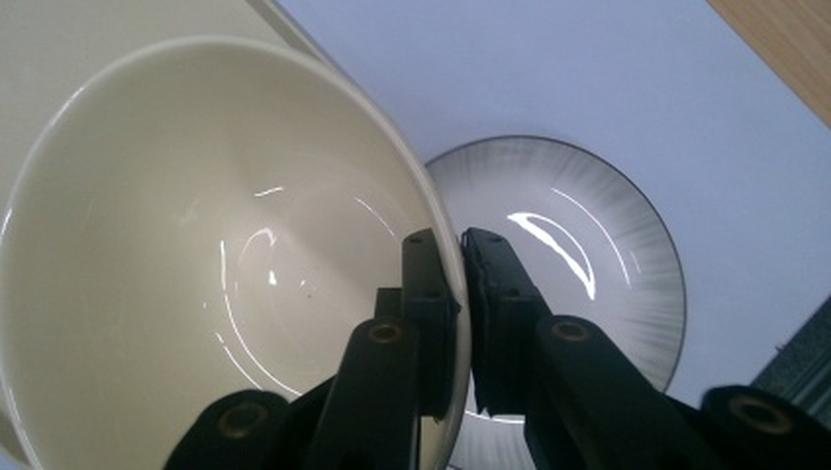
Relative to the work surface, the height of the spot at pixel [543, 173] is 2 cm.
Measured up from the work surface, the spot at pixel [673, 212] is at 0 cm.
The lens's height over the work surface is 25 cm.
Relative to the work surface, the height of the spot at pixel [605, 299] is 2 cm.
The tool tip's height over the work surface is 14 cm.
